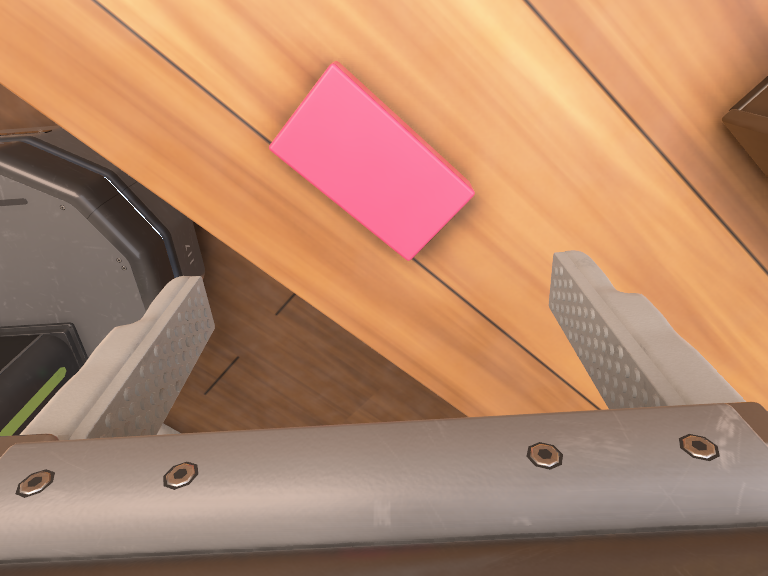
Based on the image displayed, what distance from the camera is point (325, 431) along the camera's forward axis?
76 mm

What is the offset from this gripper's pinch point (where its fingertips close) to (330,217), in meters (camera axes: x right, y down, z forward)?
(-0.030, -0.043, 0.139)

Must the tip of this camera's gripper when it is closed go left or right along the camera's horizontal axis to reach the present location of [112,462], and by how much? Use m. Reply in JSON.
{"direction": "left", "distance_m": 0.038}

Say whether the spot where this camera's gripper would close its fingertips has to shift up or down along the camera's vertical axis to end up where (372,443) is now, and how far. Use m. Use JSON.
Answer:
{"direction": "down", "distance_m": 0.022}

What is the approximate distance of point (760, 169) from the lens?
28.9cm

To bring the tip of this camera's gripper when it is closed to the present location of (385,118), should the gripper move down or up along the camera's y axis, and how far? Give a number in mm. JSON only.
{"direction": "up", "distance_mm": 87}

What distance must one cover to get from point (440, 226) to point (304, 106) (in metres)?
0.096

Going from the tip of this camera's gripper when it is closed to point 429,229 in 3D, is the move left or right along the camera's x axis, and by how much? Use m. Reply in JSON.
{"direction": "right", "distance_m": 0.028}

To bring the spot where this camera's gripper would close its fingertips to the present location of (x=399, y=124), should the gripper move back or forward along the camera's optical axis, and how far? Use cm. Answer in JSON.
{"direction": "forward", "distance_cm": 9.3}

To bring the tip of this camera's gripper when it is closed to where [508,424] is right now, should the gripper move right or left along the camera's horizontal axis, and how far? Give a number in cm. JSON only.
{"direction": "right", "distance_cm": 2.0}

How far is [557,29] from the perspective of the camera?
0.255m

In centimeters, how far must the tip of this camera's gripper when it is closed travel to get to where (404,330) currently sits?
17.9

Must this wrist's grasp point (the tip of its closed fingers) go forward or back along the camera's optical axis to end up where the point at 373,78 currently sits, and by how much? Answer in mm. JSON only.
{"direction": "forward", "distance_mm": 102}

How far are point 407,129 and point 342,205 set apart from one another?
2.09 inches

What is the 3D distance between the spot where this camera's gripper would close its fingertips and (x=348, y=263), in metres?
0.155

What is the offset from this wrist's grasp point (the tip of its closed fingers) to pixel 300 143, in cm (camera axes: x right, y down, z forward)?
(-4.1, -7.6, 9.7)

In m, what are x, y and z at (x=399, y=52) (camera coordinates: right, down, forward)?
(0.008, -0.122, 0.260)

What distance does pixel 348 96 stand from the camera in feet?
0.819

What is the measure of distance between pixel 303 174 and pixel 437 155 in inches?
2.86

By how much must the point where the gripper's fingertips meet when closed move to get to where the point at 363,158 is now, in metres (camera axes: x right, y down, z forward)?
(-0.009, -0.069, 0.100)
